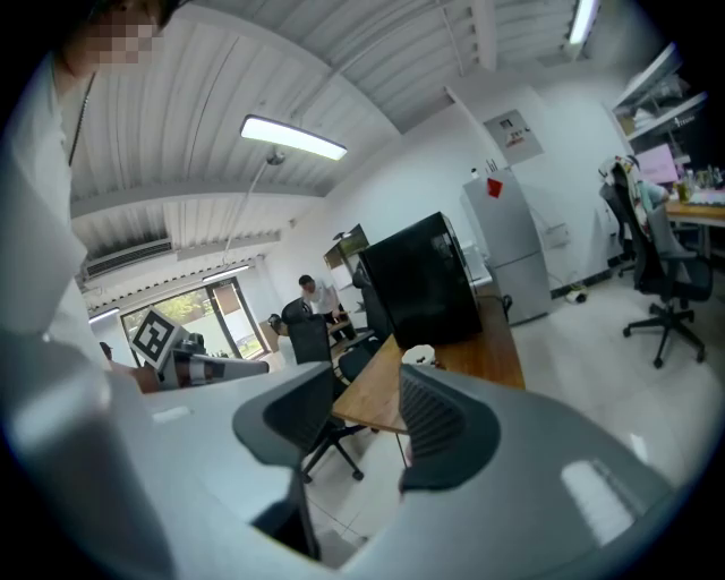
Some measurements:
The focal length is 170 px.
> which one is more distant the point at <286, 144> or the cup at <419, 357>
point at <286, 144>
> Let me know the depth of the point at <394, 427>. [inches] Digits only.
14.3
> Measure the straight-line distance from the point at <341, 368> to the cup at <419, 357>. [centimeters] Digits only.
107.3
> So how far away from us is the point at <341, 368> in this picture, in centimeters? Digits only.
140.2
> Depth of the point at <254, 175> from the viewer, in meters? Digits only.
1.816
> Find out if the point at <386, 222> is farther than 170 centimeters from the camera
yes
